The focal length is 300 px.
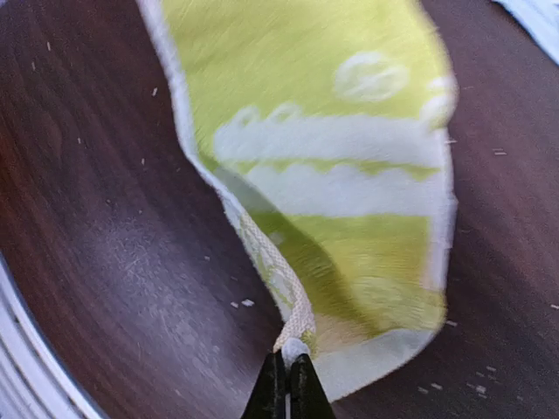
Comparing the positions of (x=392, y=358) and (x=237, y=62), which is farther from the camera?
(x=237, y=62)

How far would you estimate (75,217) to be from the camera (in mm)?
169

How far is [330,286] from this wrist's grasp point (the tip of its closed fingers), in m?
0.06

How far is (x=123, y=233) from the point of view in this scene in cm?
16.8

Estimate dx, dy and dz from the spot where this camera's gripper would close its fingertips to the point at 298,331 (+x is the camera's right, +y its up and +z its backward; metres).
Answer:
(0.003, 0.012, -0.004)

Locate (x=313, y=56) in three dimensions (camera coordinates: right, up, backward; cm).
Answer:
(1.8, 9.6, -17.1)

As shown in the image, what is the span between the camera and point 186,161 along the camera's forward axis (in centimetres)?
17.5

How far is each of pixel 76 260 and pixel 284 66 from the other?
18.6 centimetres

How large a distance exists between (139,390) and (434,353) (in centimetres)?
19.0

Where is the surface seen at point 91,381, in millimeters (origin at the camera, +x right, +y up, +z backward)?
(-130, -117, -147)

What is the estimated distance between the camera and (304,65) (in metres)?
0.17

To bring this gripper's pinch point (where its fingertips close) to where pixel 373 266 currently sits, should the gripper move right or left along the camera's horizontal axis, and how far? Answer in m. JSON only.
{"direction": "right", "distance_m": 0.045}

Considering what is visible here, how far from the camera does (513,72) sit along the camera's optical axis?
20.6cm

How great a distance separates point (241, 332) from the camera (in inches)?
6.26

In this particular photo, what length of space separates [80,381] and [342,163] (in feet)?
0.73

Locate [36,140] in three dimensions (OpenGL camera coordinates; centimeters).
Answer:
(-20.3, 5.6, -17.9)

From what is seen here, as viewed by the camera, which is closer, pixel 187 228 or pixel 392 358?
pixel 392 358

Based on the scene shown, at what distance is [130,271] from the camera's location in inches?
6.44

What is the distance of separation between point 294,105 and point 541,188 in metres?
0.21

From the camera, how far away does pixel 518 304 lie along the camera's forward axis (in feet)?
0.54

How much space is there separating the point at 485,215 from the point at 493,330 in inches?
3.28

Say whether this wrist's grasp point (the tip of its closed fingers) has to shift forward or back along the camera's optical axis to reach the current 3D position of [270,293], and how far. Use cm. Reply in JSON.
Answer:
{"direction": "forward", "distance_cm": 7.1}

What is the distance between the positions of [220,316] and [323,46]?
179 millimetres

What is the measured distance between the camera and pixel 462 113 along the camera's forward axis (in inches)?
7.58
